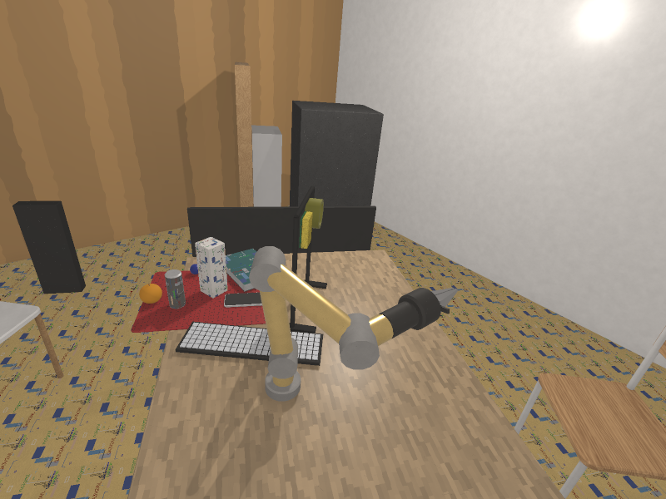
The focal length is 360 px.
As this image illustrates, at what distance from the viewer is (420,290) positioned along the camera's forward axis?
0.793 metres

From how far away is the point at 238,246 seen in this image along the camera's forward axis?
1.832 m

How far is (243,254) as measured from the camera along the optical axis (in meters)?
1.566

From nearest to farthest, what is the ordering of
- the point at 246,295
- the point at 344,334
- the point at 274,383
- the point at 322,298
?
1. the point at 344,334
2. the point at 322,298
3. the point at 274,383
4. the point at 246,295

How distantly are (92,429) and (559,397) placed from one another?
2.134 m

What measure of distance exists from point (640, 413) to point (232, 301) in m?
1.724

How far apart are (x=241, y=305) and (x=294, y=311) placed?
232mm

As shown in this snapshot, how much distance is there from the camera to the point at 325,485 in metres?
0.780

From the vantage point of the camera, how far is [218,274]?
1.306 m

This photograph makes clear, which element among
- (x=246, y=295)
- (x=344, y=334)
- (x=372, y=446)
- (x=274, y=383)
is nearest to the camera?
(x=344, y=334)

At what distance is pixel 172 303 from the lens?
4.061 ft

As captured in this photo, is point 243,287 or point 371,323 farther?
point 243,287

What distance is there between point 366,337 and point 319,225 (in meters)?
0.599

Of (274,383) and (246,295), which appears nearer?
(274,383)

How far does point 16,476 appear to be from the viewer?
4.961 feet

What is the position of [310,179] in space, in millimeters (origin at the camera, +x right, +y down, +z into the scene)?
(-163, -518, 2650)

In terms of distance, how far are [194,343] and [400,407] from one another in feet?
2.087

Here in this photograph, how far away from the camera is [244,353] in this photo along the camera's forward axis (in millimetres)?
1078

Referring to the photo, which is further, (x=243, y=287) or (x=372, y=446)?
(x=243, y=287)

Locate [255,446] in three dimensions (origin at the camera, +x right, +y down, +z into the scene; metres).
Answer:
(-0.181, 0.462, 0.845)

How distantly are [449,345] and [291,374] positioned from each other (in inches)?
22.59

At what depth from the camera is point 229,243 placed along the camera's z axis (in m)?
1.812

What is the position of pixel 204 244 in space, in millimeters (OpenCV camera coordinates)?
(-450, -19, 1259)
